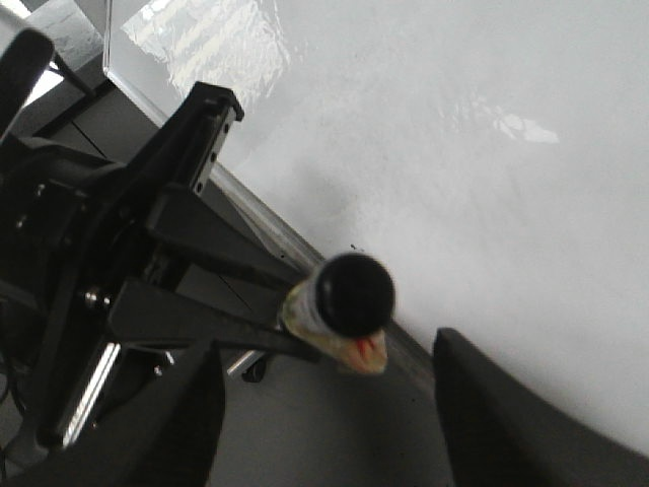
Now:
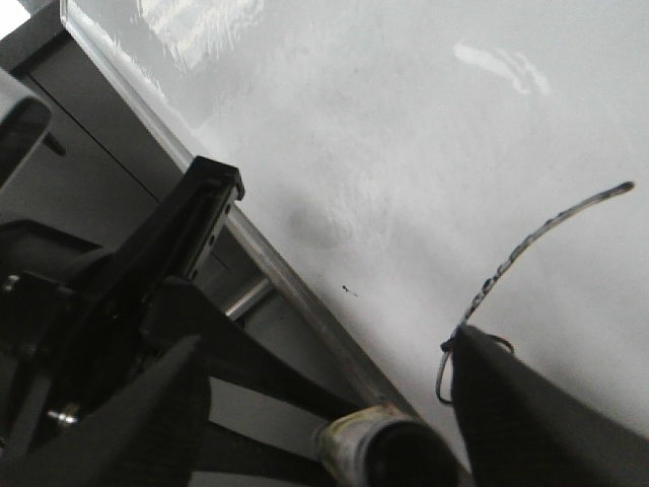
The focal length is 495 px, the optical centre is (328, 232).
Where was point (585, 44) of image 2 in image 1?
out of view
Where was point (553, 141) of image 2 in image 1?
[510, 75]
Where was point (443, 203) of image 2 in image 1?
[430, 148]
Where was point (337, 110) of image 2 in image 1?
[341, 91]
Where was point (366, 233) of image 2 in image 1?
[369, 192]
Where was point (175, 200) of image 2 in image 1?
moved
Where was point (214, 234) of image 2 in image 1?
moved
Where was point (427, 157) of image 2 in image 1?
[415, 113]
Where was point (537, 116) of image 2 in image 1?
[498, 58]
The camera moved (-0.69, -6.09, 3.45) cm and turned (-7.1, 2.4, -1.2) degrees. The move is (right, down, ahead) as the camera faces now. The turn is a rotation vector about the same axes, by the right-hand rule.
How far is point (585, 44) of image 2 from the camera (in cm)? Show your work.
In image 1: out of view, so can't triangulate
Estimated depth ≈ 16.2 cm
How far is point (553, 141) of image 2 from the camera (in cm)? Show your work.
In image 1: (510, 75)
Lens distortion: small
With the camera's turn undone = (510, 75) rotated by (7.1, -2.4, 1.2) degrees = (499, 11)
Shift in y = 11 − 141 = -130 px
Pixels from centre = 11 − 232 = -221 px
Depth = (focal length × move down − pixels from centre × move ahead) ÷ shift = (495 × (-6.09) − (-221) × 3.45) ÷ (-130) = (-3014.55 − (-762.45)) ÷ (-130) = -2252.1 ÷ (-130) = 17.3 cm
